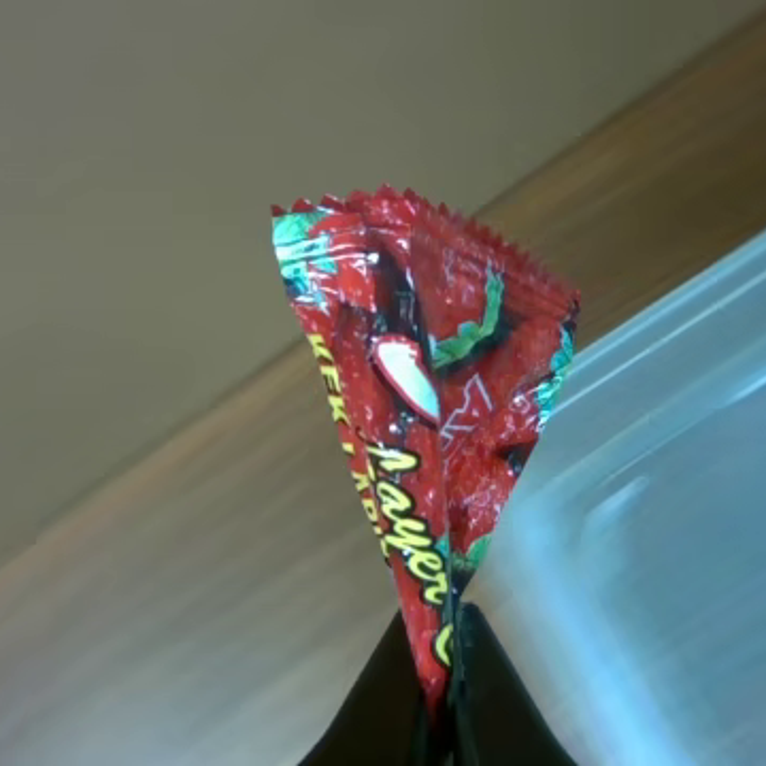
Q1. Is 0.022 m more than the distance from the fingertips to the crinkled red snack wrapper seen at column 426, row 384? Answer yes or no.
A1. no

